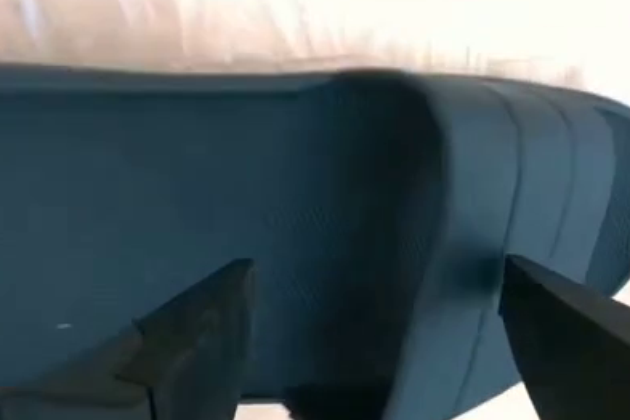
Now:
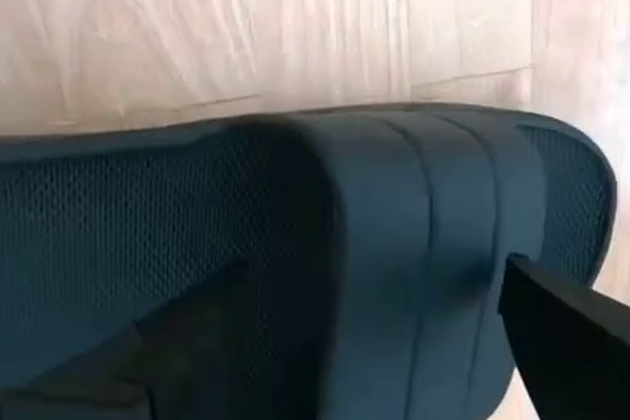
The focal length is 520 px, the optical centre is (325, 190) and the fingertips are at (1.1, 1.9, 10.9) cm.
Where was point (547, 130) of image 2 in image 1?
[621, 117]
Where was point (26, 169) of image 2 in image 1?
[156, 100]
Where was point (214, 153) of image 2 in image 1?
[318, 102]
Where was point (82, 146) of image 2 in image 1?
[204, 85]
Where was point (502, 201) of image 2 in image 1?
[574, 182]
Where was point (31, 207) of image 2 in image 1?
[156, 134]
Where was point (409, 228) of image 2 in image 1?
[497, 200]
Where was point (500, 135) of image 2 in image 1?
[583, 117]
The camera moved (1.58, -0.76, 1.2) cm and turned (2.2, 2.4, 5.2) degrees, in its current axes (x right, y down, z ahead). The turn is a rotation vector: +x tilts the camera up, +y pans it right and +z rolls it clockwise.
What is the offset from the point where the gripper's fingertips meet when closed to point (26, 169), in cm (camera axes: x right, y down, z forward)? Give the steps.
Same point in image 1: (156, 100)
Lens distortion: small
With the camera's turn undone = (156, 100) rotated by (-2.2, -2.4, -5.2) degrees = (126, 136)
Shift in x = 126 - 26 = 100 px
Pixels from centre = 126 - 325 = -199 px
Depth = (focal length * move right - pixels from centre * move ahead) / shift = (520 * 1.58 - (-199) * 1.2) / 100 = (821.6 - (-238.8)) / 100 = 1060.4 / 100 = 10.6 cm
Right of the camera = (x - centre x) * depth / focal length = (26 - 325) * 10.6 / 520 = -6.1 cm
Down from the camera = (y - centre y) * depth / focal length = (169 - 190) * 10.6 / 520 = -0.4 cm
Offset = (right, down, depth) - fingertips = (-6.1, -0.4, 10.6) - (1.1, 1.9, 10.9) = (-7.2, -2.3, -0.3) cm
Between the fingers? no
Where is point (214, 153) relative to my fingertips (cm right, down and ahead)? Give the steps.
Same point in image 1: (318, 102)
Lens distortion: small
With the camera's turn undone = (318, 102) rotated by (-2.2, -2.4, -5.2) degrees = (289, 124)
Shift in x = 289 - 214 = 75 px
Pixels from centre = 289 - 325 = -36 px
Depth = (focal length * move right - pixels from centre * move ahead) / shift = (520 * 1.58 - (-36) * 1.2) / 75 = (821.6 - (-43.2)) / 75 = 864.8 / 75 = 11.5 cm
Right of the camera = (x - centre x) * depth / focal length = (214 - 325) * 11.5 / 520 = -2.5 cm
Down from the camera = (y - centre y) * depth / focal length = (153 - 190) * 11.5 / 520 = -0.8 cm
Offset = (right, down, depth) - fingertips = (-2.5, -0.8, 11.5) - (1.1, 1.9, 10.9) = (-3.6, -2.7, 0.6) cm
Between the fingers? no
